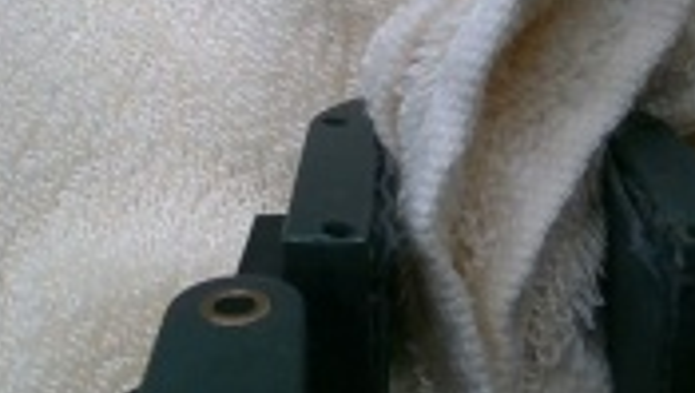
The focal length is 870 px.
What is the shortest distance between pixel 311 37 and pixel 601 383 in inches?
2.21

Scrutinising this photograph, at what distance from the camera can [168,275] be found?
0.365 ft

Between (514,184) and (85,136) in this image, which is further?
(85,136)

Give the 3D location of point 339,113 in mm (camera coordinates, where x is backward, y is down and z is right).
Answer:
(-96, -9, -1)

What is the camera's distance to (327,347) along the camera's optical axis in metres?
0.08

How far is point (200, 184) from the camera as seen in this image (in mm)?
120

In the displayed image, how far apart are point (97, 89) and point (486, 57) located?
0.218ft

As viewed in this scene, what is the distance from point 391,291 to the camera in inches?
3.32

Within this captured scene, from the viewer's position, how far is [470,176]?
8.6 cm

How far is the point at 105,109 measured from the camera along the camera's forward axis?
0.413ft

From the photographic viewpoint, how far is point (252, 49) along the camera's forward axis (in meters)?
0.12

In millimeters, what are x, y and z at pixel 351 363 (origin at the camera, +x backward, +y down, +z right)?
(-78, 15, 1)

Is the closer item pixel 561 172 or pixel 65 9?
pixel 561 172

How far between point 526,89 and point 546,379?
0.095 feet

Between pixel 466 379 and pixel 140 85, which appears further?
pixel 140 85

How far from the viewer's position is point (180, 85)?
4.89 inches

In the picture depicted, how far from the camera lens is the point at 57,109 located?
12.6 cm

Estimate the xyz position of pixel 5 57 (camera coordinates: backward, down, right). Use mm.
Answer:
(-127, -20, -49)

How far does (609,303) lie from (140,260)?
0.195 feet

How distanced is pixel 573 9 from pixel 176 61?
0.06 metres
